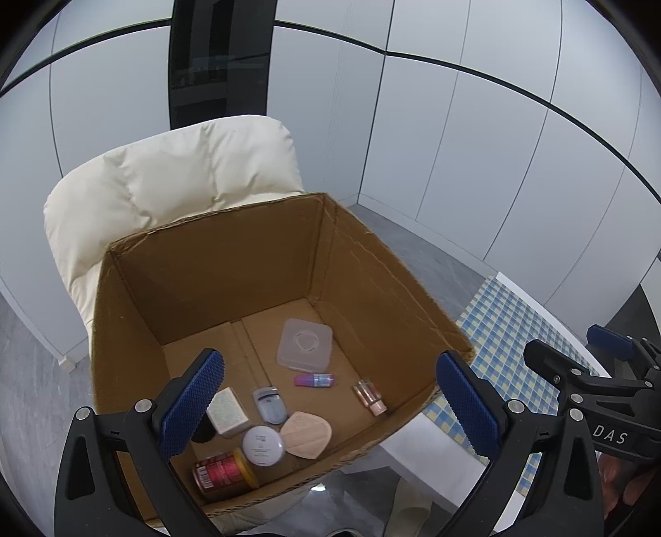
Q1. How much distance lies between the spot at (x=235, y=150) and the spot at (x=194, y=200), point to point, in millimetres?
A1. 122mm.

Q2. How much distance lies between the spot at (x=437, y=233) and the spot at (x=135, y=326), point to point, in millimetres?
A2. 1481mm.

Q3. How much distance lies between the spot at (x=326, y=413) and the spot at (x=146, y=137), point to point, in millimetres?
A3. 844mm.

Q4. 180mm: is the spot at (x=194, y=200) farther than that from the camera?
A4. Yes.

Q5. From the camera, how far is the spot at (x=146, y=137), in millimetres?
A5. 522mm.

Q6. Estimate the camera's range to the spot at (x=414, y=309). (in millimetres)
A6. 257mm.

